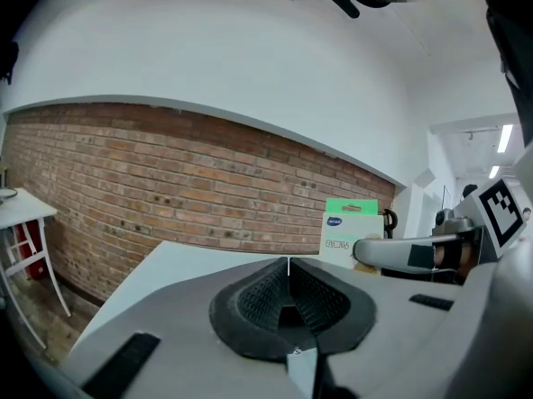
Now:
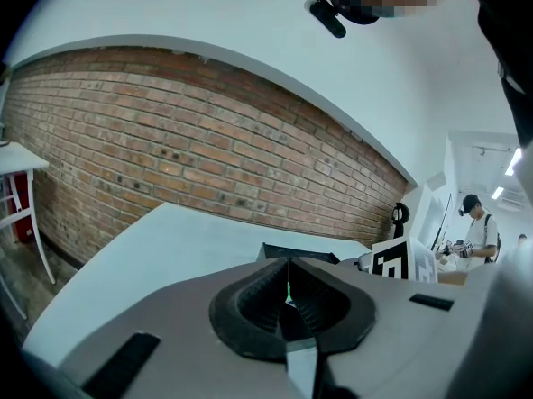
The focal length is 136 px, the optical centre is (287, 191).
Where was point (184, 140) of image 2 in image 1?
[172, 186]
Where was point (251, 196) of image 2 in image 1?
[236, 228]
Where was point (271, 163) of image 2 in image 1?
[251, 196]
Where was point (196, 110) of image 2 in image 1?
[178, 159]
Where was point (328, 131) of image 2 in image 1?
[301, 157]
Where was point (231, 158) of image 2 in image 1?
[214, 197]
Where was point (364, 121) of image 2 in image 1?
[333, 141]
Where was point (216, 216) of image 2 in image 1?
[209, 248]
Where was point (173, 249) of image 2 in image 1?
[173, 282]
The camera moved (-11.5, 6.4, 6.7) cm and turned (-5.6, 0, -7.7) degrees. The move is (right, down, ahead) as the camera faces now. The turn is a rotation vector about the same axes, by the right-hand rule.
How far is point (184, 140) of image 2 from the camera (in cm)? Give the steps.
Match in image 1: (172, 186)
Lens distortion: too large to triangulate
Estimated depth ~ 46.9 cm
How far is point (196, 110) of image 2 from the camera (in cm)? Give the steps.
Match in image 1: (178, 159)
Lens distortion: too large to triangulate
Estimated depth ~ 46.1 cm
